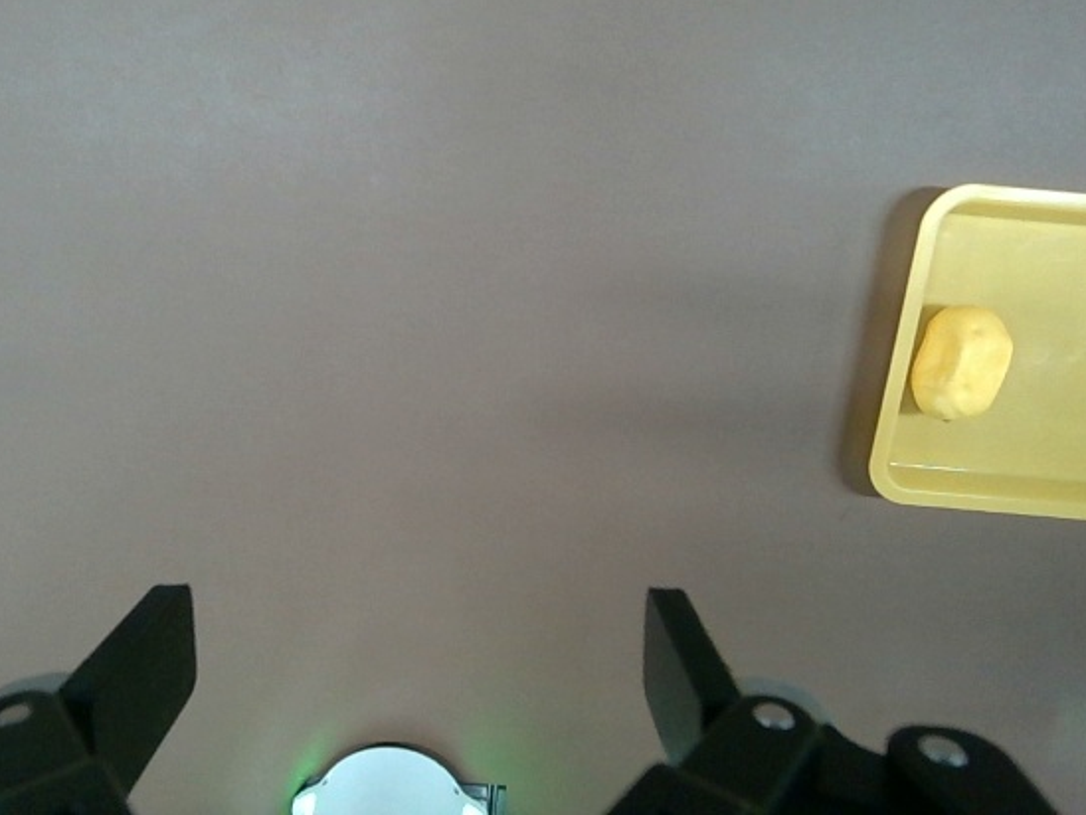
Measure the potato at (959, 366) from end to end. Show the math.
Actual size ≈ 9.0 cm
Edge pixels: (940, 415), (982, 309)
Size in pixels = √((982 - 940)² + (415 - 309)²) = 114 px
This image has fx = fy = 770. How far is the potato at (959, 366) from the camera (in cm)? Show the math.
Depth = focal length · actual size / size in pixels = 770 · 9.0 / 114 = 60.8 cm
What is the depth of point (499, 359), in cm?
64.6
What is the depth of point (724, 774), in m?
0.090
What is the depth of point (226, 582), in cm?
70.2
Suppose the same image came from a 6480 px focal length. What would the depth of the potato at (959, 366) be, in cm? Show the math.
Depth = focal length · actual size / size in pixels = 6480 · 9.0 / 114 = 511.6 cm
